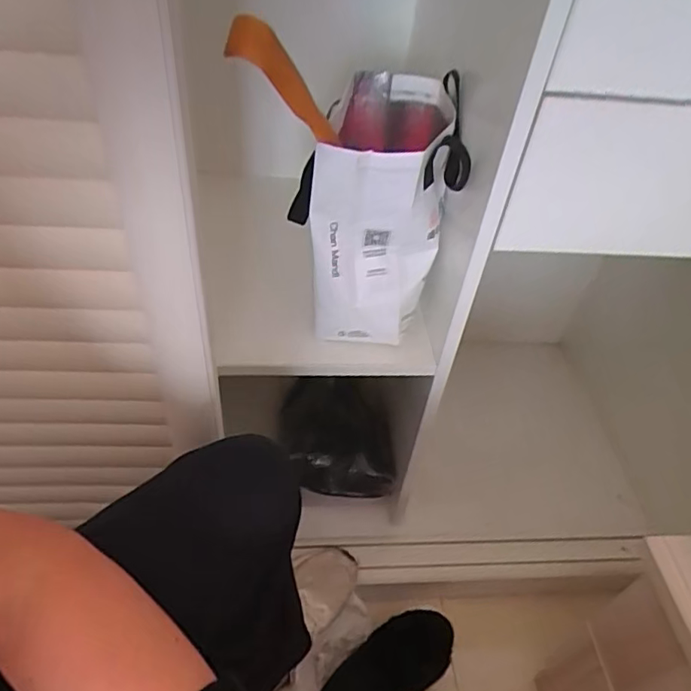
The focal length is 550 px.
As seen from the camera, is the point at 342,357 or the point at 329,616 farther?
the point at 329,616

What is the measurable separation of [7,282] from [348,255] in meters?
0.331

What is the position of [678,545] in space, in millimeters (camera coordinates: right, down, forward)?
(357, 214, 585)

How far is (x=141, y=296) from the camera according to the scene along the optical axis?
0.478 m

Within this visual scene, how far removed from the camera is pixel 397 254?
2.100 ft

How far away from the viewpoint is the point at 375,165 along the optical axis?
0.519 m

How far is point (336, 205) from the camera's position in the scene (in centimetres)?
56.6

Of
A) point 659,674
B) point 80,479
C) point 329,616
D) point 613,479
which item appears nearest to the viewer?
point 659,674

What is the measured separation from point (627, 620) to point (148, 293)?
2.132 ft

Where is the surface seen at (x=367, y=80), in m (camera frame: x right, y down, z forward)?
(0.026, -0.308, 0.635)

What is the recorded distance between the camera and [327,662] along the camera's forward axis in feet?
2.880

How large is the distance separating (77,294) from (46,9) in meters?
0.221

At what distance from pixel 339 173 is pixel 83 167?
23.3 cm

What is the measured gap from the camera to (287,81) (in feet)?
1.417

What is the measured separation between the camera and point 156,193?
0.410 m

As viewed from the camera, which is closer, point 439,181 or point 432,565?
point 439,181

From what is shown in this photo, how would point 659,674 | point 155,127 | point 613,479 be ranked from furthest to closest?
point 613,479, point 659,674, point 155,127

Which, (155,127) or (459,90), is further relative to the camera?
(459,90)

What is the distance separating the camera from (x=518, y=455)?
42.59 inches

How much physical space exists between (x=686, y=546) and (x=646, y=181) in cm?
38.3

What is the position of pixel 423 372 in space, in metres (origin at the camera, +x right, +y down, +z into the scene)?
(0.099, 0.034, 0.693)

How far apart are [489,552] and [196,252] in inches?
30.34

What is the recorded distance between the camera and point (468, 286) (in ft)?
1.966
